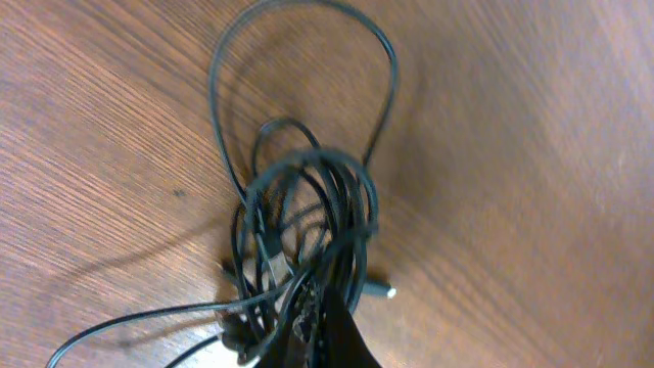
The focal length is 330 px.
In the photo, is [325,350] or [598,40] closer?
[325,350]

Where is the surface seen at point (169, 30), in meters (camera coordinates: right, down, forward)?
(-0.078, -0.076, 0.162)

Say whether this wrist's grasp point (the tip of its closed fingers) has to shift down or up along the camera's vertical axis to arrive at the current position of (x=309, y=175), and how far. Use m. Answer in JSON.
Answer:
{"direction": "up", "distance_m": 0.039}

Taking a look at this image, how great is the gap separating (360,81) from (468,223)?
0.14 m

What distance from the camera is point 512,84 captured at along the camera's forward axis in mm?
260

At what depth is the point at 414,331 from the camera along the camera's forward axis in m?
0.26

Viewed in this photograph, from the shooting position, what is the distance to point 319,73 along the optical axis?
19.6 centimetres

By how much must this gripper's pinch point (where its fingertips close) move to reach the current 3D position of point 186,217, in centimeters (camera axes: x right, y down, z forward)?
(-7.6, -1.6, 8.4)

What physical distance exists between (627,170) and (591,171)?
0.210 ft

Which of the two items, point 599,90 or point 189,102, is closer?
point 189,102

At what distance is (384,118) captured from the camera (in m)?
0.22

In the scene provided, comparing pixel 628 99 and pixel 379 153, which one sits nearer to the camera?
pixel 379 153

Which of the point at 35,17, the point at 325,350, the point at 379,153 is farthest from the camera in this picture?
the point at 379,153

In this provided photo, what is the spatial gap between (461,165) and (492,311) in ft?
0.46

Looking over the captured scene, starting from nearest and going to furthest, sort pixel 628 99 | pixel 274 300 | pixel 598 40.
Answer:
pixel 274 300, pixel 598 40, pixel 628 99

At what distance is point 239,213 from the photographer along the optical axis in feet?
0.62

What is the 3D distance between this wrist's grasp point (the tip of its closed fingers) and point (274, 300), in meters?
0.11

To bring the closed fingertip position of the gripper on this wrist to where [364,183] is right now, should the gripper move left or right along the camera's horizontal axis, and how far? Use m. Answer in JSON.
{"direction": "right", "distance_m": 0.025}

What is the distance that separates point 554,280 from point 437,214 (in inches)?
6.89

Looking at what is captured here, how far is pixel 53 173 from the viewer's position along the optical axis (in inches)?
6.03

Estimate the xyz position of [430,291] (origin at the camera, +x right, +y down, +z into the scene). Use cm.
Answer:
(8.1, 8.4, 26.0)

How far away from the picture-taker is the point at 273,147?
0.19m

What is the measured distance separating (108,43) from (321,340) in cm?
16.6

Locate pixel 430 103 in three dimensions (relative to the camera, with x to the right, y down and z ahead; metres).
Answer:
(0.072, -0.057, 0.232)

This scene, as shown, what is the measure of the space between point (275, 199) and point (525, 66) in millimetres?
225

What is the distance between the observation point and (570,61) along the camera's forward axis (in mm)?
283

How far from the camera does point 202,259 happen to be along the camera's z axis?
18.7 centimetres
